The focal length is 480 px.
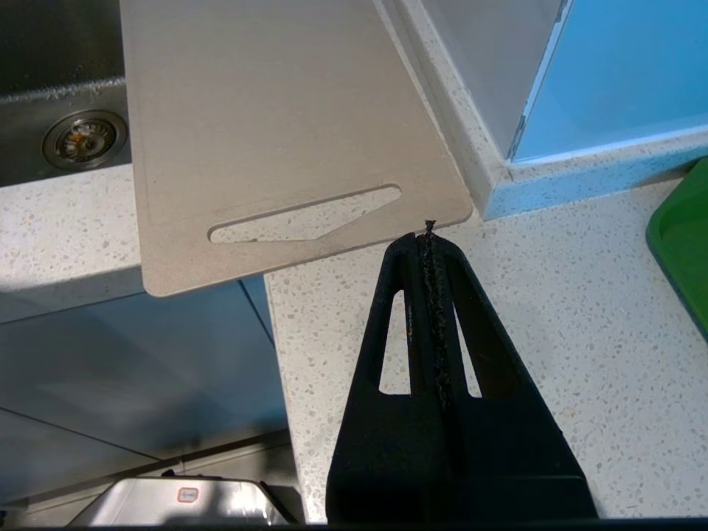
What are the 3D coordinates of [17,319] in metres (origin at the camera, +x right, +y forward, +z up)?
(-0.277, 0.402, -0.045)

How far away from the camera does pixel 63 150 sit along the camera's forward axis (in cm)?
74.6

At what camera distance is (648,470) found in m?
0.287

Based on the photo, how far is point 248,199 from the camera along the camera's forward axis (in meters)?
0.395

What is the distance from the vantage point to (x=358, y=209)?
0.390 metres

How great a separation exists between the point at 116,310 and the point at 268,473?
89.8 centimetres

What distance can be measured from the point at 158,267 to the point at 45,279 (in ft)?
0.280

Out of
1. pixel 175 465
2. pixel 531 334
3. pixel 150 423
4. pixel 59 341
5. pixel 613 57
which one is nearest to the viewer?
pixel 613 57

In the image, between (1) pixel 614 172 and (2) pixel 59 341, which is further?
(2) pixel 59 341

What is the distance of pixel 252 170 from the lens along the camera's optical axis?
409 millimetres

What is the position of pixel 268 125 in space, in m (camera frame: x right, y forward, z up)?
(-0.076, 0.432, 0.126)

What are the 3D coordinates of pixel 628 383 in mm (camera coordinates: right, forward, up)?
(189, 317, -81)

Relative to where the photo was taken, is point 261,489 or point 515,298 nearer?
point 515,298

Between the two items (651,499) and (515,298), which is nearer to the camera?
(651,499)

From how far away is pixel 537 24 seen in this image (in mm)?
266

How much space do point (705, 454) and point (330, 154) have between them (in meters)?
0.349

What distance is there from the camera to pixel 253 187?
40.1 cm

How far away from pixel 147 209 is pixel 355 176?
0.171 m

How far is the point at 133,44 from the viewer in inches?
19.29

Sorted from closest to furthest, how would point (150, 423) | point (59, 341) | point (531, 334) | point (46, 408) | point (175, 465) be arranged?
1. point (531, 334)
2. point (59, 341)
3. point (46, 408)
4. point (150, 423)
5. point (175, 465)

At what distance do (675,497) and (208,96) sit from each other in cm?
48.0

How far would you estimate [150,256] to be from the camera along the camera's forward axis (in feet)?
1.223

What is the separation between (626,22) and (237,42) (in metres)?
0.367
